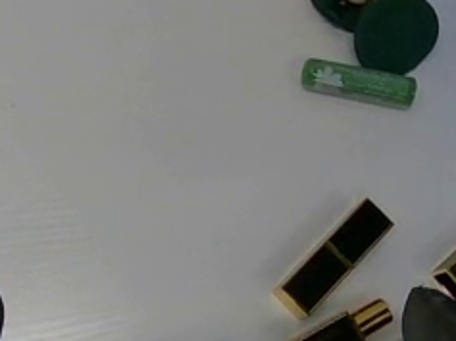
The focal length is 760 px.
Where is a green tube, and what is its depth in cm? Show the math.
Position in the image: (345, 81)
Endpoints: (302, 73), (415, 94)
Span in pixels = √((415 − 302)² + (94 − 73)²) = 115 px
True span ≈ 7.0 cm
Distance = focal length × true span ÷ span in pixels = 760 × 7.0 ÷ 115 = 46.3 cm
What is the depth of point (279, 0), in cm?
47.2
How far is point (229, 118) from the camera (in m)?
0.45
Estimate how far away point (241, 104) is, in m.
0.45
